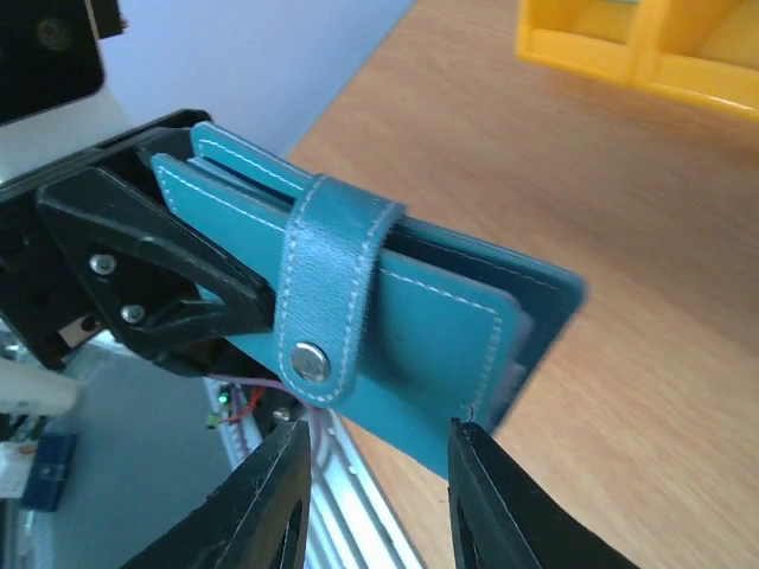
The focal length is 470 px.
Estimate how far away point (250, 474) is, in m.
0.068
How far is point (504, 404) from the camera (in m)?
0.107
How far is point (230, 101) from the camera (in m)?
0.635
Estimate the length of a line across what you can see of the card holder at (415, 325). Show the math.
Physical size ≈ 10.8 cm
Opposite edges: (160, 185), (523, 383)
Size in pixels = √((523 - 160)² + (383 - 185)²) = 413 px
